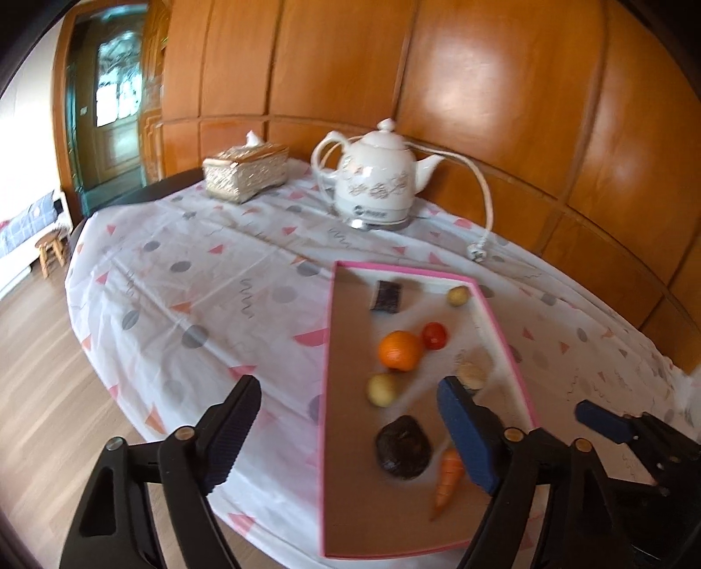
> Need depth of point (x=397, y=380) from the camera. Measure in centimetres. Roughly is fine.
24 cm.
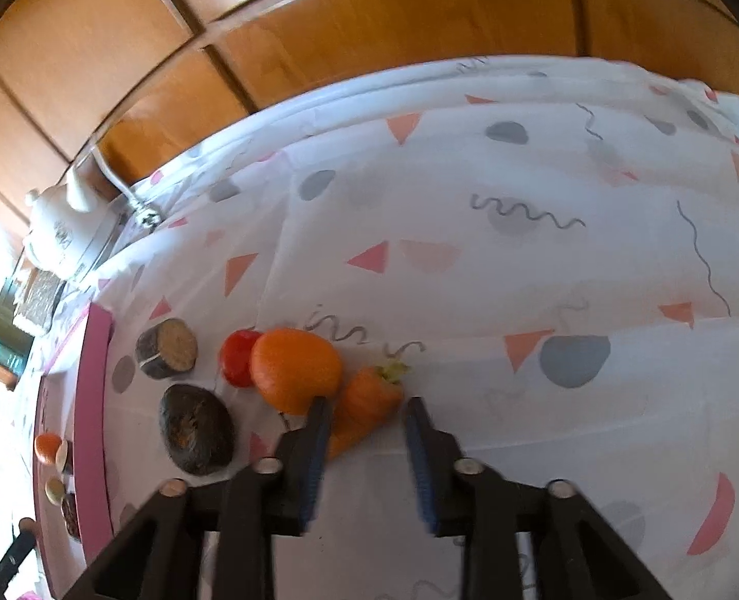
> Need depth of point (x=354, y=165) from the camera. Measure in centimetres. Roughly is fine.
21 cm.
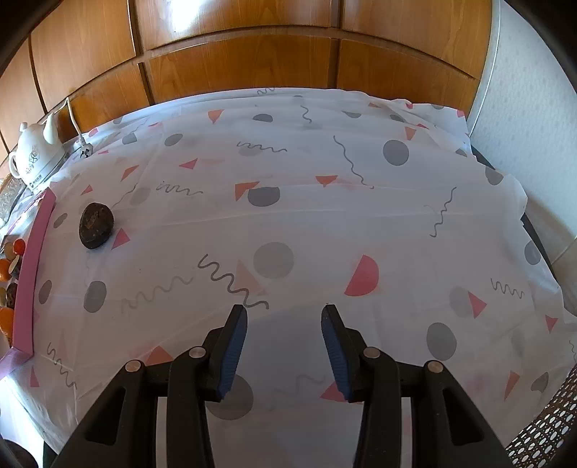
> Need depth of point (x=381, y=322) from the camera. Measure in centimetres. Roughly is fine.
14 cm.
